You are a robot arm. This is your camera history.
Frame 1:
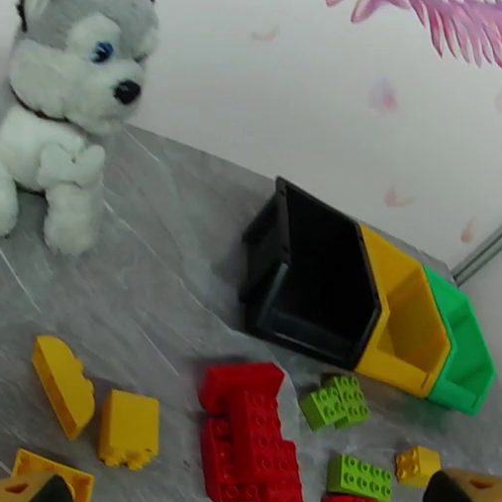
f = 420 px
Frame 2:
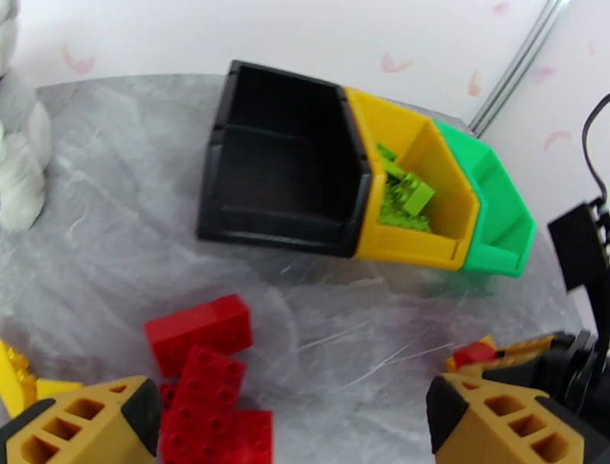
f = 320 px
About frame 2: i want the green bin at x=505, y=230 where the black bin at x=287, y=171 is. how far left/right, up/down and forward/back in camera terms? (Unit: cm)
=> Left by 27.4 centimetres, up by 5.7 centimetres, back by 2.4 centimetres
